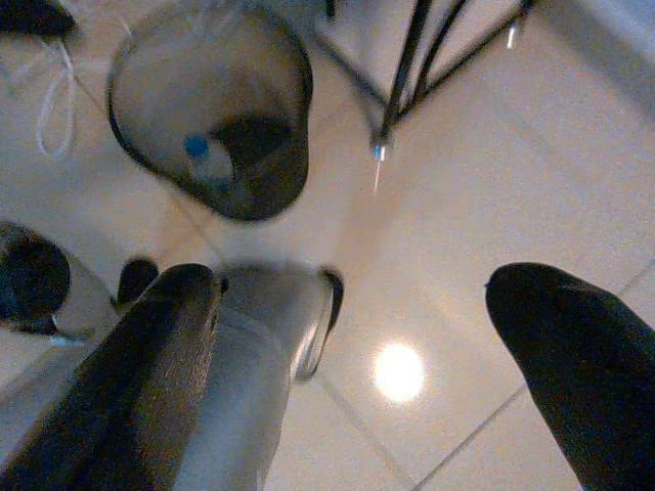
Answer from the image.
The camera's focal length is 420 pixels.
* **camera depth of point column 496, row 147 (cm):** 67.9
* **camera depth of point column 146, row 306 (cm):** 7.6
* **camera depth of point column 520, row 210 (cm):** 66.1
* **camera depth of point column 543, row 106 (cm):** 69.0
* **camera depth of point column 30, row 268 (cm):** 35.1
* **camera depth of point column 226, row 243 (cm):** 66.8
